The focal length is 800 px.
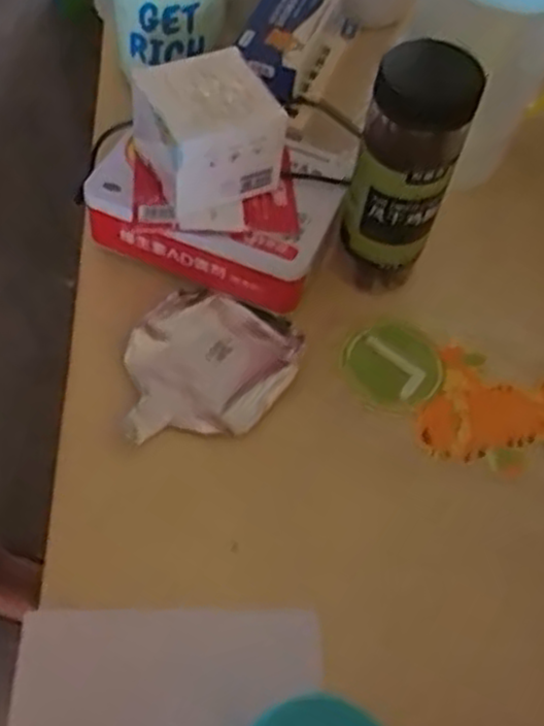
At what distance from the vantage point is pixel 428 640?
0.426 meters

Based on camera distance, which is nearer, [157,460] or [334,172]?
[157,460]

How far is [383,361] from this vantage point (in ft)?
1.589

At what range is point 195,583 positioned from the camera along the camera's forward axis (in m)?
0.412

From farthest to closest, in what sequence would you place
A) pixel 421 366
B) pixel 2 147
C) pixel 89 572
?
pixel 2 147 > pixel 421 366 > pixel 89 572

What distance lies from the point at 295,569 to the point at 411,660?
7.5 cm

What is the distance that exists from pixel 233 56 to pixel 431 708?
0.364 metres

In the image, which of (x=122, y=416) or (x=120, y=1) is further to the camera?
(x=120, y=1)

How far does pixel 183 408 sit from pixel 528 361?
21.1 cm

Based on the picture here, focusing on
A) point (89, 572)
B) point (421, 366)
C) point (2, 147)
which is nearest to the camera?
point (89, 572)

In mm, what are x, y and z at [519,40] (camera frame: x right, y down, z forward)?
(136, -178, 442)

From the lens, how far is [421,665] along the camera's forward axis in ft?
1.382

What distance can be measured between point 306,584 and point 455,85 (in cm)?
26.4

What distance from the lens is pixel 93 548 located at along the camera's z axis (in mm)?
422

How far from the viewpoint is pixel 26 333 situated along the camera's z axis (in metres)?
1.007

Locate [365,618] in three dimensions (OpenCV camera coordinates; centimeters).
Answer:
(4.7, 13.1, 42.2)

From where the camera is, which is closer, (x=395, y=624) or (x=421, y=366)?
(x=395, y=624)

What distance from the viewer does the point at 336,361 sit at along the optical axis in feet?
1.565

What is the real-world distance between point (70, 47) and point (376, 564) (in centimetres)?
108.3

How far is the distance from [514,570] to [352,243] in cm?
20.3

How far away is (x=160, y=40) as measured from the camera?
0.525 metres

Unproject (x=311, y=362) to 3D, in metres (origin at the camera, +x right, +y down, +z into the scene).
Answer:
(0.023, 0.000, 0.478)

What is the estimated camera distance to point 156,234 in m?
0.470
